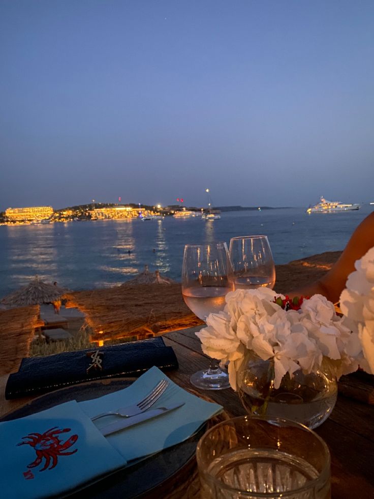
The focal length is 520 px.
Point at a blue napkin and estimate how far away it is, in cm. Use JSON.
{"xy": [156, 426], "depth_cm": 62.8}
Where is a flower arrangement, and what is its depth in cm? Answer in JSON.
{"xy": [281, 333], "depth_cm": 58.2}
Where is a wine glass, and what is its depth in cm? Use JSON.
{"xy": [207, 296], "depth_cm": 83.7}
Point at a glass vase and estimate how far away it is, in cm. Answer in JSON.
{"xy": [289, 394], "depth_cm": 62.8}
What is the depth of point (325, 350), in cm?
59.4
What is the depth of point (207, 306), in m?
0.844
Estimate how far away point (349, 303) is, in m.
0.429
